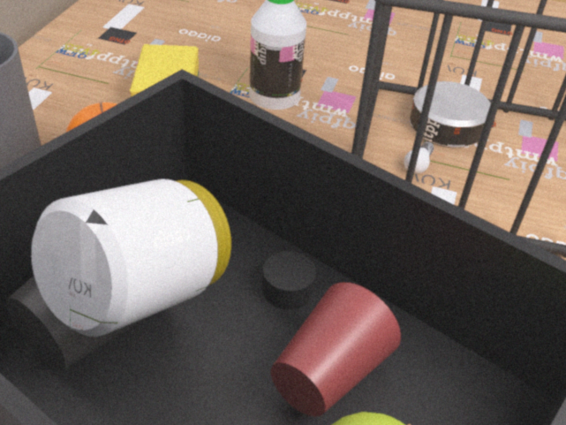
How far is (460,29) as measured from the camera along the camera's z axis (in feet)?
3.065

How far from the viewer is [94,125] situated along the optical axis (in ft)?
1.720

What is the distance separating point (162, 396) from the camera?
0.484 metres

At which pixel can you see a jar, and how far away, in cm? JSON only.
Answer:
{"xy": [128, 253], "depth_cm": 36.5}

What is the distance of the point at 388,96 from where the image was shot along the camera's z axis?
80.0 cm

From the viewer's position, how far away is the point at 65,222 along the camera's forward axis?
0.375 m

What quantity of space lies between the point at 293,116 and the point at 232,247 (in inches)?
8.68

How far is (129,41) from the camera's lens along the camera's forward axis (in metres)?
0.862

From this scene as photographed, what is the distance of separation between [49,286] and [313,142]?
0.229 m

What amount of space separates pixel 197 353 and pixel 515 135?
1.474ft

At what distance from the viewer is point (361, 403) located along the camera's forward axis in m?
0.490

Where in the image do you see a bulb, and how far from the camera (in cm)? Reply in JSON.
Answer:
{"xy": [422, 159], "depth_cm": 67.8}

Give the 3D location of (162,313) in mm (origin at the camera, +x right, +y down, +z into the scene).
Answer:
(-98, 81, 540)

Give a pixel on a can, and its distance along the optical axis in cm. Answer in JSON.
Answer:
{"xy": [451, 114], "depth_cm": 71.7}

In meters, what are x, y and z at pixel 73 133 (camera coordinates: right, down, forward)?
(-0.160, -0.060, 0.515)

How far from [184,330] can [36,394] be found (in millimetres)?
117

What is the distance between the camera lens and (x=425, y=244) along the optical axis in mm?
502
